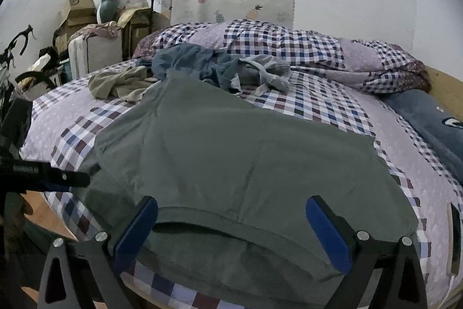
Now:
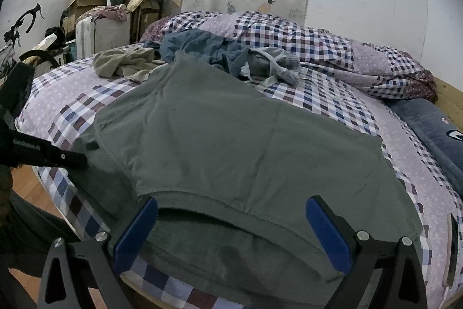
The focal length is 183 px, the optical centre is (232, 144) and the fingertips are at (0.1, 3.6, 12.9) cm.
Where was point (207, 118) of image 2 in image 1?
[199, 135]
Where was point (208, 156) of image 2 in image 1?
[202, 171]
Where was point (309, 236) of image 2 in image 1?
[301, 241]
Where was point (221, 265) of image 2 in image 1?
[221, 270]
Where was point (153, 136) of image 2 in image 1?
[151, 156]
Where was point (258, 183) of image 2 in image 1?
[249, 194]
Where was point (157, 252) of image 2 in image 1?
[162, 262]
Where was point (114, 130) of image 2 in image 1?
[114, 152]
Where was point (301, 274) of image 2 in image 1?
[295, 276]
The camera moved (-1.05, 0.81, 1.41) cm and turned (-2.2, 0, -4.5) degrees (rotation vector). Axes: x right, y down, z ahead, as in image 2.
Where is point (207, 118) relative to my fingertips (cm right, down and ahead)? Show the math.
Same point in image 1: (199, 135)
Lens distortion: small
Corrected for the turn = (199, 135) rotated by (2.2, 0, 4.5) degrees = (200, 125)
Shift in x = 200 - 207 = -7 px, too small to triangulate
Depth by eye: about 23.8 cm
Right of the camera = (x - centre x) * depth / focal length = (207 - 232) * 23.8 / 183 = -3.3 cm
Down from the camera = (y - centre y) * depth / focal length = (118 - 144) * 23.8 / 183 = -3.4 cm
Offset = (right, down, depth) - fingertips = (-3.3, -3.4, 23.8) - (0.1, 3.6, 12.9) = (-3.4, -7.0, 10.9) cm
Between the fingers? no
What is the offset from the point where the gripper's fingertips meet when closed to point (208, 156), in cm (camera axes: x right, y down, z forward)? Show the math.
Same point in image 1: (202, 171)
Lens distortion: small
Corrected for the turn = (202, 171) rotated by (2.2, 0, 4.5) degrees = (200, 161)
Shift in x = 200 - 208 = -8 px, too small to triangulate
Depth by eye: about 19.2 cm
Right of the camera = (x - centre x) * depth / focal length = (208 - 232) * 19.2 / 183 = -2.5 cm
Down from the camera = (y - centre y) * depth / focal length = (156 - 144) * 19.2 / 183 = 1.3 cm
Offset = (right, down, depth) - fingertips = (-2.5, 1.3, 19.2) - (0.1, 3.6, 12.9) = (-2.6, -2.3, 6.3) cm
Between the fingers? no
